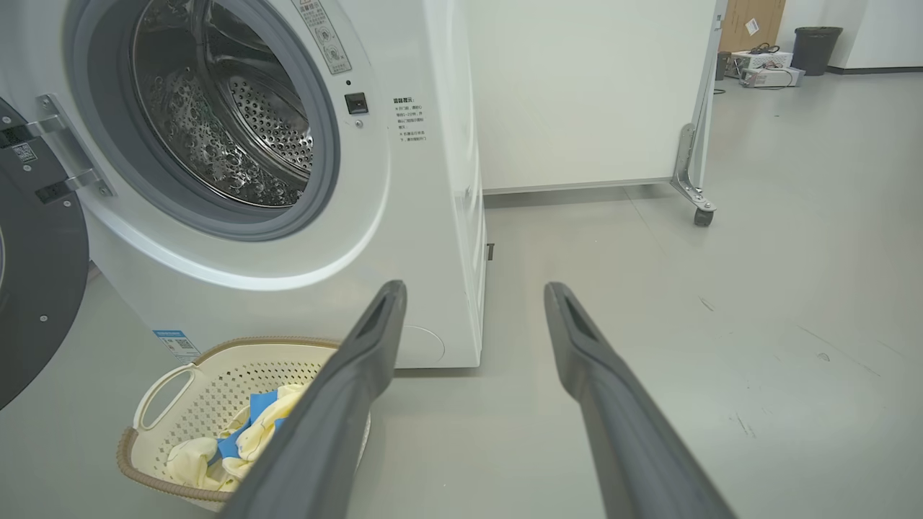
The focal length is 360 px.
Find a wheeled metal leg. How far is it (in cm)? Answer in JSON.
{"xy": [681, 182], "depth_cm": 99.1}
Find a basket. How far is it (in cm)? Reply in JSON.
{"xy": [251, 365], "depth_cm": 56.3}
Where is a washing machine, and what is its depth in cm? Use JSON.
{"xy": [241, 130], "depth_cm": 65.5}
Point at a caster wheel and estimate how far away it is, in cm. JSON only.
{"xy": [703, 215], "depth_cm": 89.0}
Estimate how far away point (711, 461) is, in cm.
45.3
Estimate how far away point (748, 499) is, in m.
0.411
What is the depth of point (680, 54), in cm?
83.7
